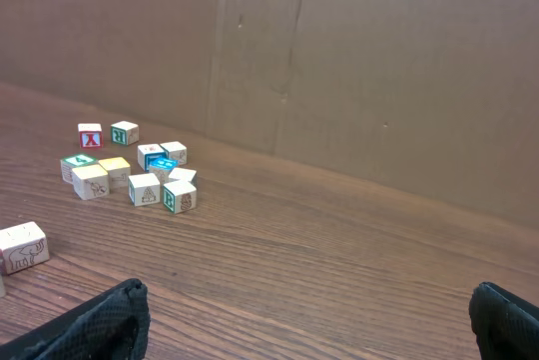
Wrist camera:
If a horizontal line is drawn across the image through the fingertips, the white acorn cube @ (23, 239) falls above it.
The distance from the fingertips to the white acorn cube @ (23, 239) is 32 centimeters.
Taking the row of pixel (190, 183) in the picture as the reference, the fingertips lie below it.
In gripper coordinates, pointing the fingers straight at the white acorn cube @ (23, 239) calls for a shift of 26 centimeters to the left and 9 centimeters down.
